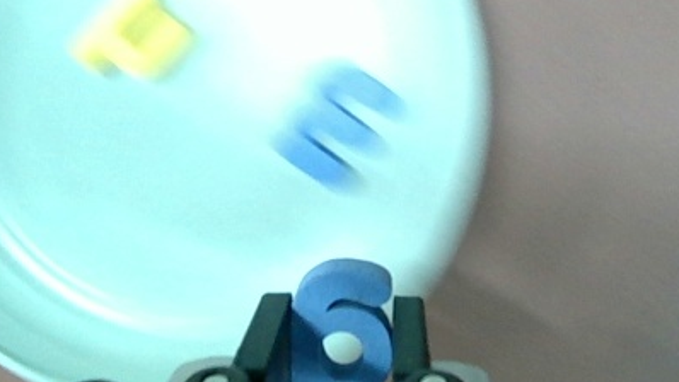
Width across the yellow p-like letter at 133,31, please. Answer: approximately 3.0 cm
Checking: how far is the yellow p-like letter at 133,31 from the green plate at 4,251? Answer: approximately 8.7 cm
Give the depth of the yellow p-like letter at 133,31 relative to the camera. Answer: approximately 21.4 cm
What's the depth of the green plate at 4,251 in this frame? Answer: approximately 22.0 cm
